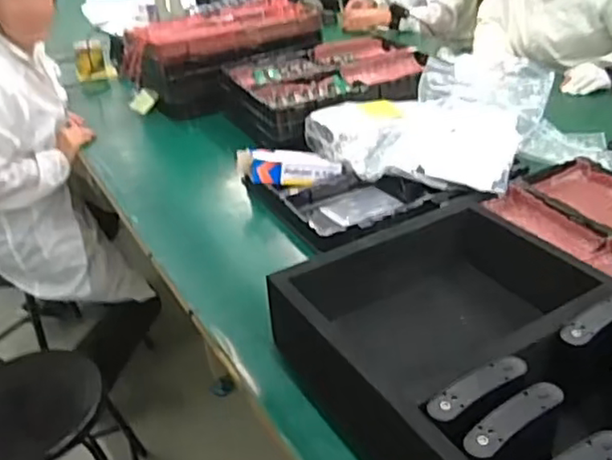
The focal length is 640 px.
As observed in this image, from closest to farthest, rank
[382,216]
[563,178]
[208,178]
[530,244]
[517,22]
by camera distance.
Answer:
[530,244], [382,216], [563,178], [208,178], [517,22]

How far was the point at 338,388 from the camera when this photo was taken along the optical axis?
771 mm

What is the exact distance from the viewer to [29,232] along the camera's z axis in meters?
1.675

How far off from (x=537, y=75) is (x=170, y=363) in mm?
1393

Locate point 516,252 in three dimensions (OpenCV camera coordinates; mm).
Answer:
(314, 34, 961)

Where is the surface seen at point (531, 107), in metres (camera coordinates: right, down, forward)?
(0.513, -0.279, 1.463)

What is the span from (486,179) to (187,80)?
0.887 m

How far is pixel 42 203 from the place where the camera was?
1687mm

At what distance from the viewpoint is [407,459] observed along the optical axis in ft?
2.177

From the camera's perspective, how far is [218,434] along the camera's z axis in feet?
6.173

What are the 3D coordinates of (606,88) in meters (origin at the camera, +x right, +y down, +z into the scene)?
(0.847, -0.399, 1.811)

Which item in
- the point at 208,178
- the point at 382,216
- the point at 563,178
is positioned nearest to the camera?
the point at 382,216

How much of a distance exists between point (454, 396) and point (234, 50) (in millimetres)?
1327

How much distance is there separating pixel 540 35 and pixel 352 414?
5.430ft

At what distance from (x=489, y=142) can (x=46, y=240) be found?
1.144 m

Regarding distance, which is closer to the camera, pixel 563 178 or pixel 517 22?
pixel 563 178

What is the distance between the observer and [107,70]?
233.8 cm

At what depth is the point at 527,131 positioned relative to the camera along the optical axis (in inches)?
56.28

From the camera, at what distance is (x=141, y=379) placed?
2.120 metres

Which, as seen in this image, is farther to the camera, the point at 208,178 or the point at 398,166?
the point at 208,178

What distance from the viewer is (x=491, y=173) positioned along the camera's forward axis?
1.254 meters

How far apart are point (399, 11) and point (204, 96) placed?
1.098m
